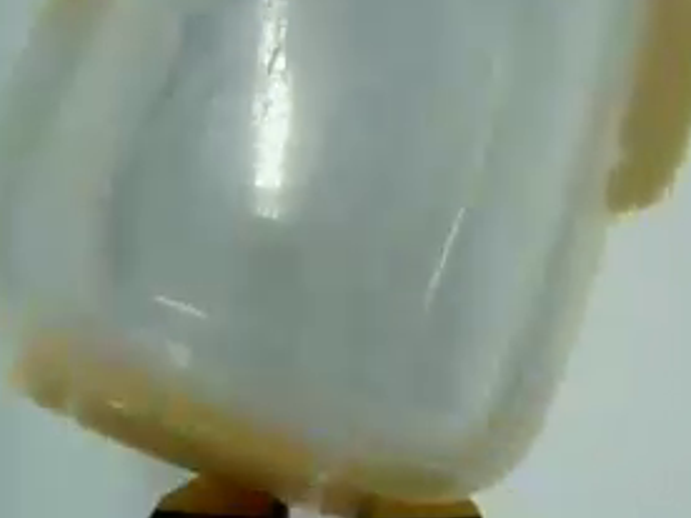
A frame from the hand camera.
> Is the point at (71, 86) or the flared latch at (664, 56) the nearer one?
the point at (71, 86)
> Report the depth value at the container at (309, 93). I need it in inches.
~6.1 in
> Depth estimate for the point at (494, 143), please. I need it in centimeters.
~16.1 cm
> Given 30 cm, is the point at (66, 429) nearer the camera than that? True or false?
true
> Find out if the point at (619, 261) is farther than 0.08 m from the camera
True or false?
true
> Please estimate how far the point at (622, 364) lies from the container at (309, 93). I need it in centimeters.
~14.3 cm
